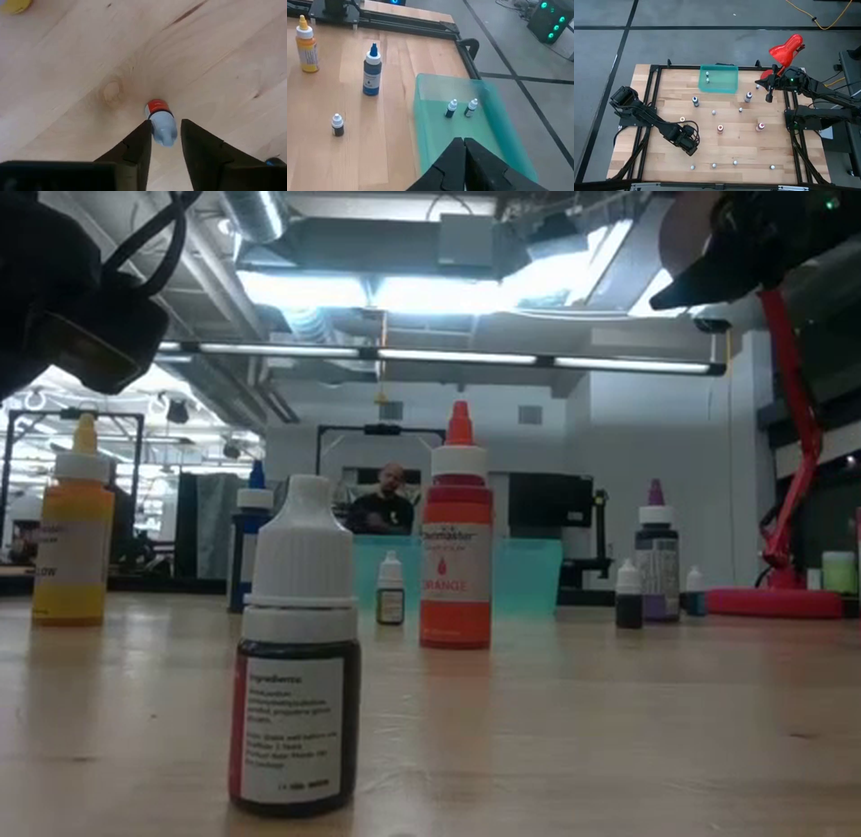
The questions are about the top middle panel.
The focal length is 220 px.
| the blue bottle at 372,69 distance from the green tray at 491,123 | 28.5 cm. |
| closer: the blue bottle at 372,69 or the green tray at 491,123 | The blue bottle. |
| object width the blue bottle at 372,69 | 3.3 cm. |
